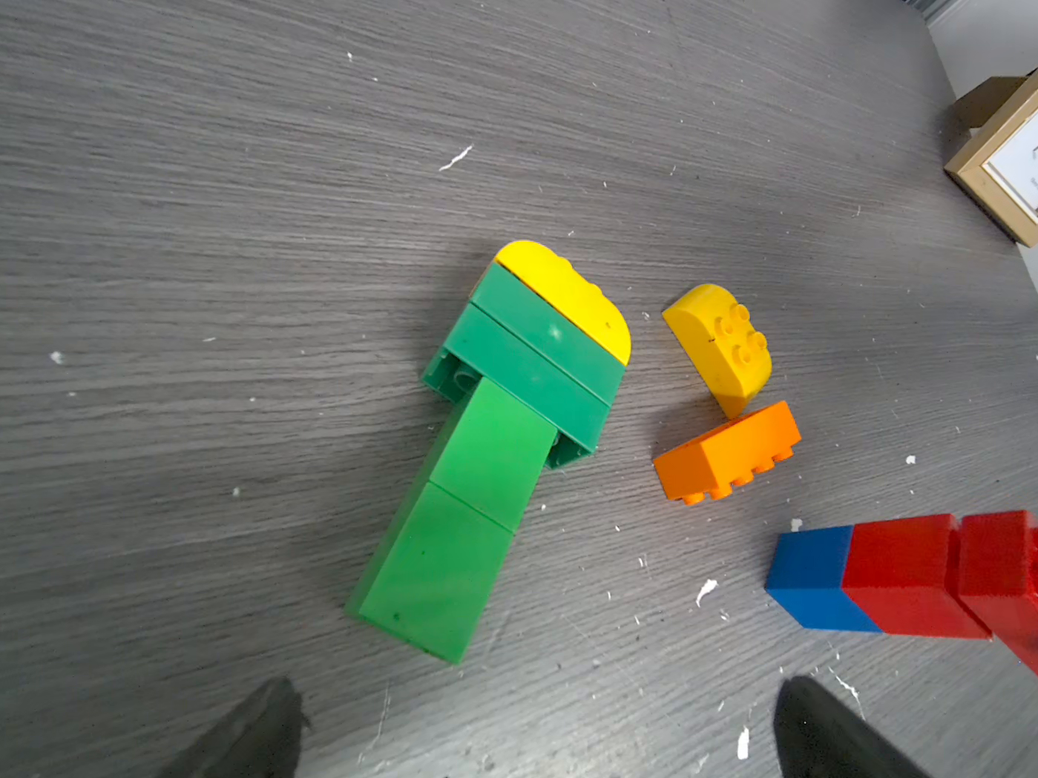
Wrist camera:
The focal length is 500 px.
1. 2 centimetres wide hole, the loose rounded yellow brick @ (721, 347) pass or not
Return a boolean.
false
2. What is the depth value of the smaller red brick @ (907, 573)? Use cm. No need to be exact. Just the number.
19
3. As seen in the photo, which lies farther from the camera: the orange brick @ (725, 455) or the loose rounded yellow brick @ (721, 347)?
loose rounded yellow brick
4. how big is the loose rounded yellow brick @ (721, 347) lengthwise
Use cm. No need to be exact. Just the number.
6
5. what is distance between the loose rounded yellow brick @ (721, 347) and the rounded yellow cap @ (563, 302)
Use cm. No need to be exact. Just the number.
10
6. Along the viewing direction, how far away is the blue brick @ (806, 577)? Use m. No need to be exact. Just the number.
0.23
